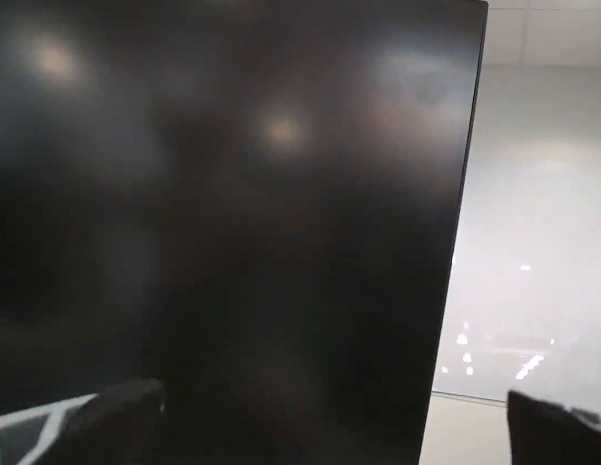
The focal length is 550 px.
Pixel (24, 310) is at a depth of 13.0 in.
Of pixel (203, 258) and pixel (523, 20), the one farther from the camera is pixel (523, 20).
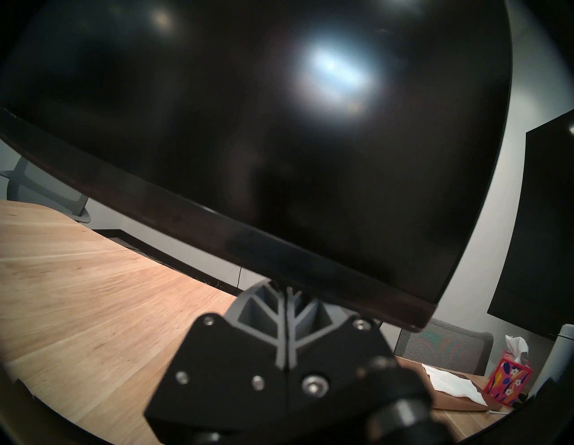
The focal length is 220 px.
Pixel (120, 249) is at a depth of 20.4 in.
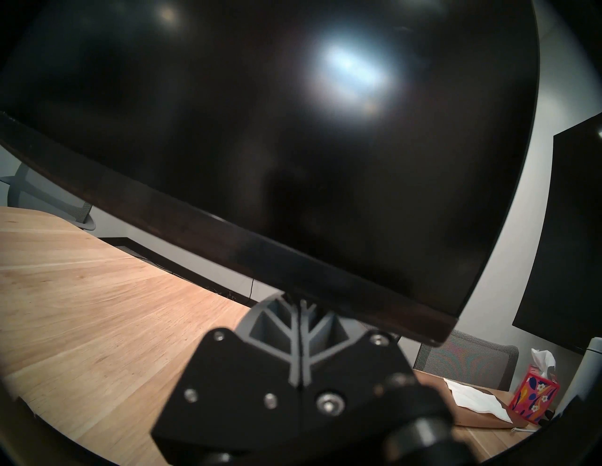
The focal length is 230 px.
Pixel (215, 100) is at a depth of 2.7 in.
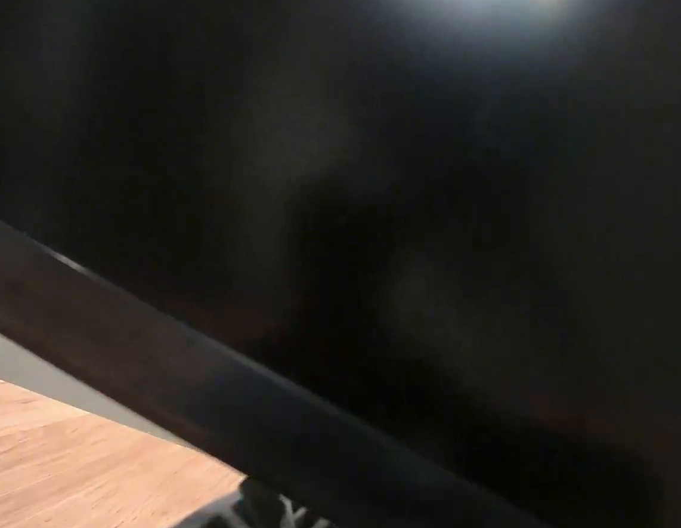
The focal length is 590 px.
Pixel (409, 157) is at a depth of 2.9 in.
